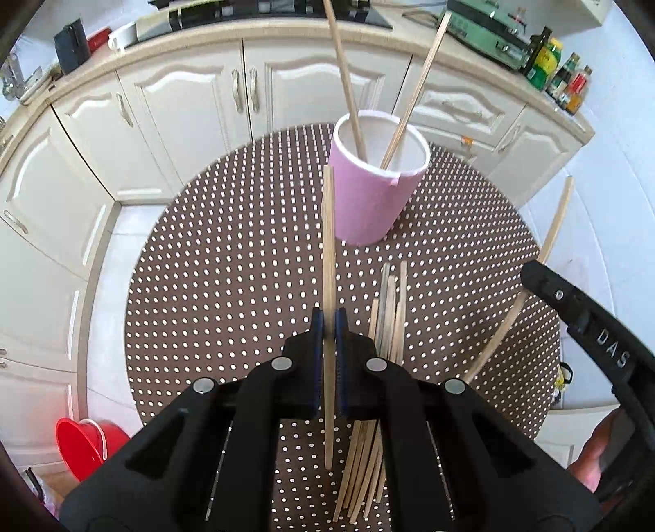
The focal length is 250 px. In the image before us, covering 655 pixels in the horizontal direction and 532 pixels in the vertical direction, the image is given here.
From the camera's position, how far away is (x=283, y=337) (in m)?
0.21

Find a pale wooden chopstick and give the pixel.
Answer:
[328, 246]

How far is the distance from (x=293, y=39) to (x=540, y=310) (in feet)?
2.28

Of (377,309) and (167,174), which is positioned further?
(167,174)

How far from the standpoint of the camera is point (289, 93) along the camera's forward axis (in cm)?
56.2

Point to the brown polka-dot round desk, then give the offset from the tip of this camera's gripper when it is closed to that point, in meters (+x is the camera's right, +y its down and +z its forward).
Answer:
(229,278), offset (-0.096, -0.010, 0.100)

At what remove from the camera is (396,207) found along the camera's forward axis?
8.13 inches

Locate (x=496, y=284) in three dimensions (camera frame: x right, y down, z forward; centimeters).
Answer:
(20.8, 3.9, 26.3)

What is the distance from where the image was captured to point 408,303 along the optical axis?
241 millimetres

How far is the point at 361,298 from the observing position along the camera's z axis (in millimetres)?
238

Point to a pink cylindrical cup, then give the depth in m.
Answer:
(375, 197), 0.188 m

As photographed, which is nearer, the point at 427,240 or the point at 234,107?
the point at 427,240

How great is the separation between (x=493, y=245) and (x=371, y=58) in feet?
1.63

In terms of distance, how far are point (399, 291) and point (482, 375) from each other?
0.452ft

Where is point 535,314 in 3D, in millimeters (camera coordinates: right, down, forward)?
(282, 85, 252)

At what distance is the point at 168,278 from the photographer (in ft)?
0.73

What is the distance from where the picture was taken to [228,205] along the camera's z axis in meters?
0.26

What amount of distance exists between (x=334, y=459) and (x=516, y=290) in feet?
0.96

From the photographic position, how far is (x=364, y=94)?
0.56m

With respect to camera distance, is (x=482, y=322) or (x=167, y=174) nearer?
(x=482, y=322)
